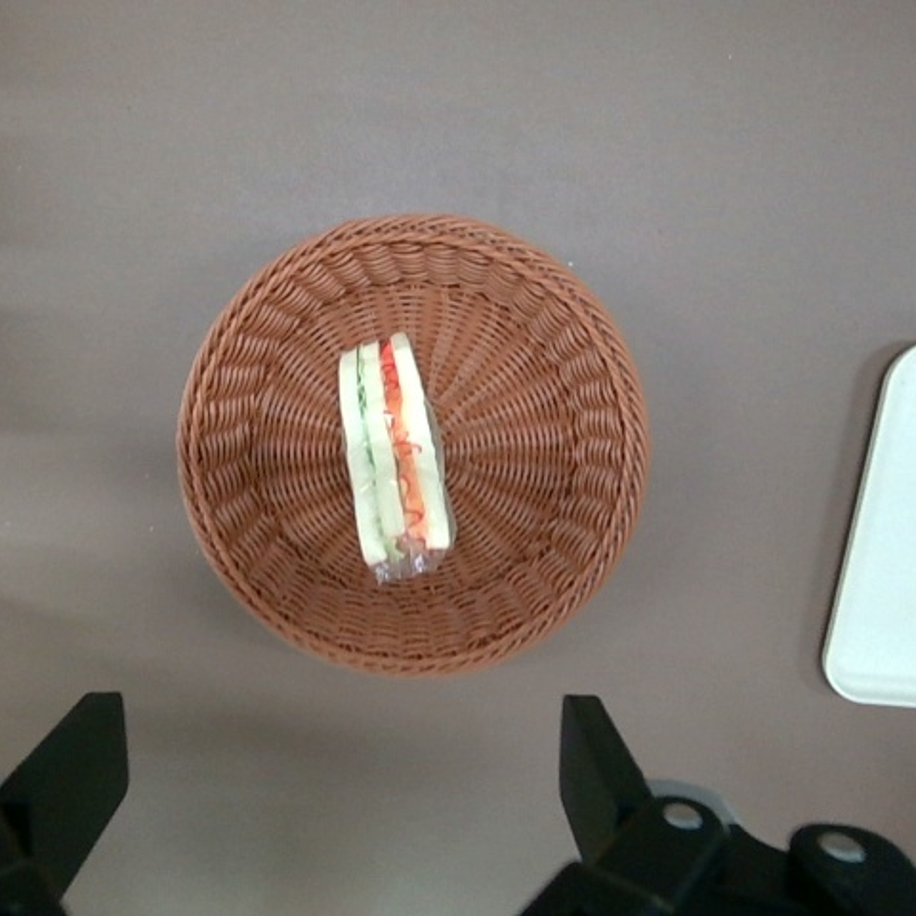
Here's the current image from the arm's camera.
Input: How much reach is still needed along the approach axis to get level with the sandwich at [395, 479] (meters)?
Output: 0.25
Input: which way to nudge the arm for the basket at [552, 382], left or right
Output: right
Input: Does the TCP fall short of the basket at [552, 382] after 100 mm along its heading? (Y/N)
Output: Y
